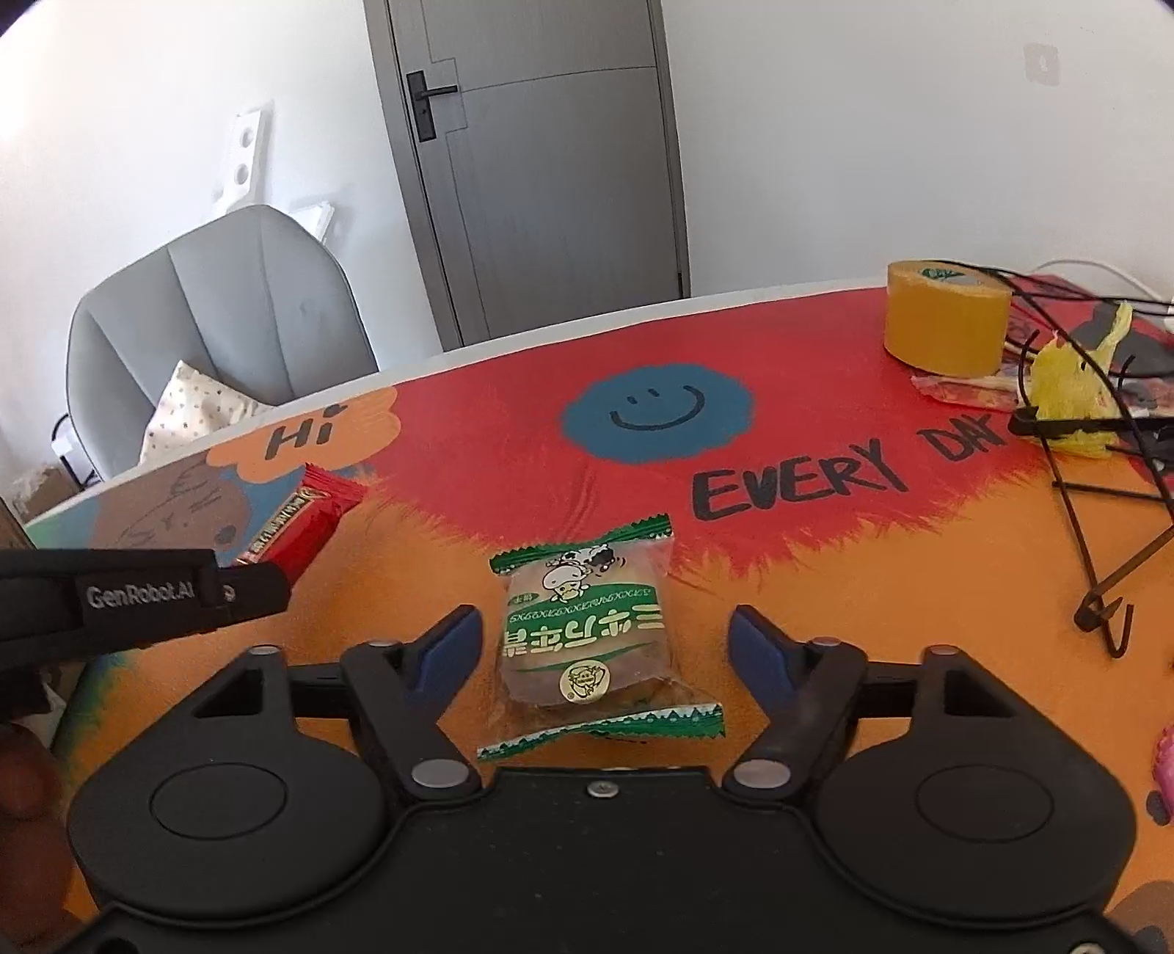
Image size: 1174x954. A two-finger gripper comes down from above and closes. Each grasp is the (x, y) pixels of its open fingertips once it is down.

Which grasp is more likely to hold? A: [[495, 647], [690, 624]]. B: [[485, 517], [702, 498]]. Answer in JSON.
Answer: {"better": "A", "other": "misses"}

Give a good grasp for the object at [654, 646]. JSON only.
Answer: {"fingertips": [[478, 655], [708, 629]]}

